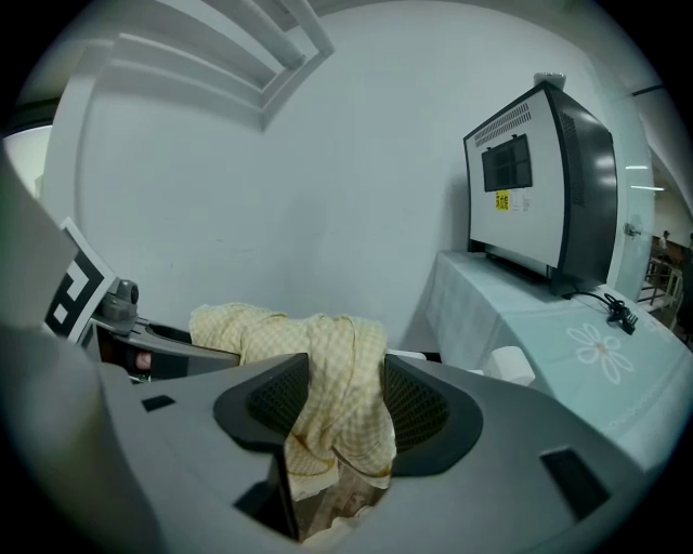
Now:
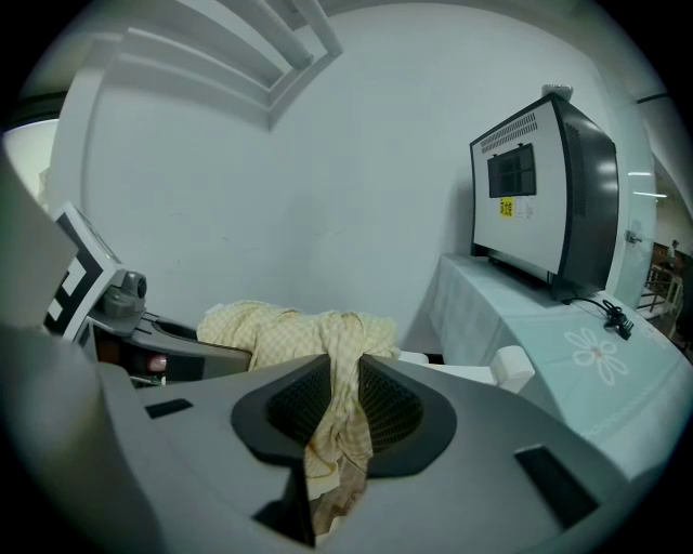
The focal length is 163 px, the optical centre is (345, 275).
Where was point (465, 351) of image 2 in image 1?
[462, 350]
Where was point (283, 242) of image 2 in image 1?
[277, 243]
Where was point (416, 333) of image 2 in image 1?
[413, 332]
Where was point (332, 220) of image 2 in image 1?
[326, 219]
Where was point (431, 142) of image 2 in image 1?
[424, 138]
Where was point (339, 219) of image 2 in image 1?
[333, 218]
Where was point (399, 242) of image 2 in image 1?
[394, 240]
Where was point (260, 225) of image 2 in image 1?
[254, 226]
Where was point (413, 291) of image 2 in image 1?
[409, 290]
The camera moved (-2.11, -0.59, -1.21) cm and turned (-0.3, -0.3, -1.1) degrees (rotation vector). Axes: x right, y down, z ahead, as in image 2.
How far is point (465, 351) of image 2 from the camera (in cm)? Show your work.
In image 1: (462, 350)
Lens distortion: too large to triangulate
Depth ≈ 39.2 cm
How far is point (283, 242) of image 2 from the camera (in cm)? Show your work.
In image 1: (277, 243)
Lens distortion: small
Corrected for the turn = (277, 243) rotated by (0.3, 0.3, 1.1) degrees = (279, 241)
Shift in x = 279 - 283 = -4 px, too small to triangulate
Depth ≈ 101.3 cm
